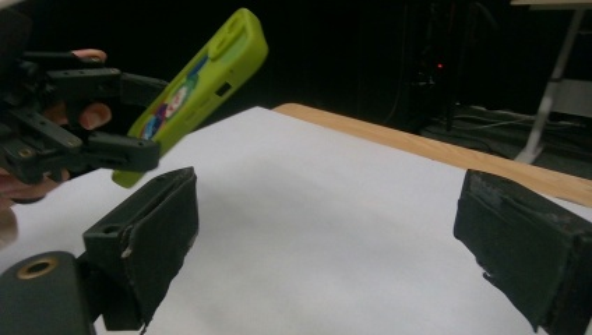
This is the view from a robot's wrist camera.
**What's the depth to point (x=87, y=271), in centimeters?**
6.1 cm.

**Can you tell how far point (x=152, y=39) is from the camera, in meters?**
1.024 m.

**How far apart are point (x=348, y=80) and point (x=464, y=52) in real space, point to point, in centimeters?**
53.5 cm.

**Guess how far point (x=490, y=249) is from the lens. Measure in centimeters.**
8.0 cm.

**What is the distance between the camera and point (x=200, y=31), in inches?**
45.3 in.

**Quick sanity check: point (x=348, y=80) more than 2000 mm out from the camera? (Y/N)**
N.

